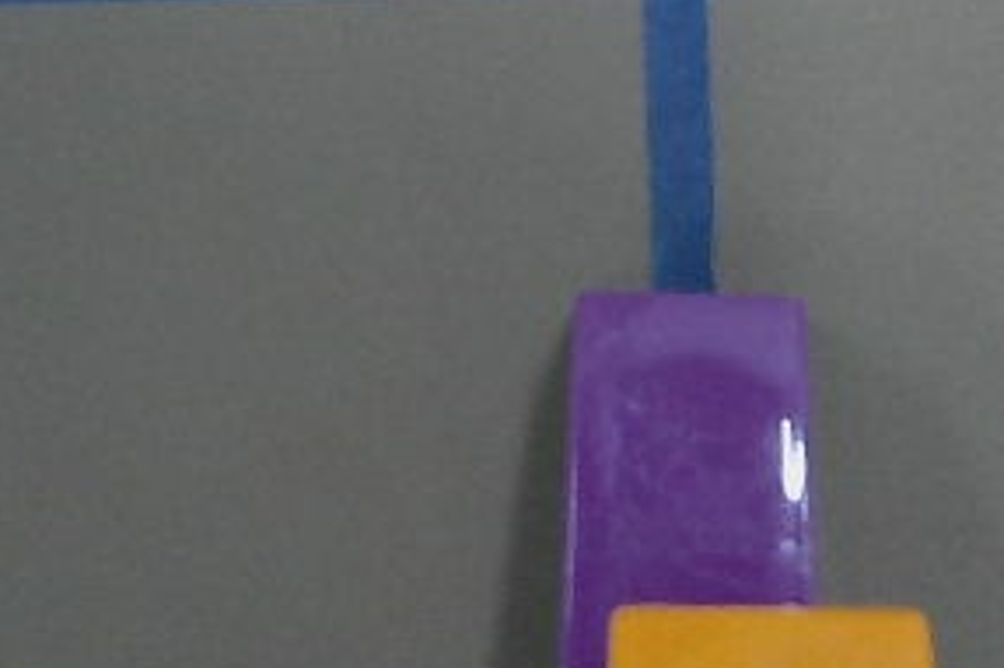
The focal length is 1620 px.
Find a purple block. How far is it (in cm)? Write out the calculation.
Position in the image: (690, 382)
Endpoints: (563, 581), (808, 589)
Apparent span = √((808 − 563)² + (589 − 581)²) = 245 px
True span ≈ 3.0 cm
Depth = focal length × true span / apparent span = 1620 × 3.0 / 245 = 19.8 cm
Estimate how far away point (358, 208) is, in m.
0.236
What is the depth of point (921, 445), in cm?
23.1
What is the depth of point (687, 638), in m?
0.156
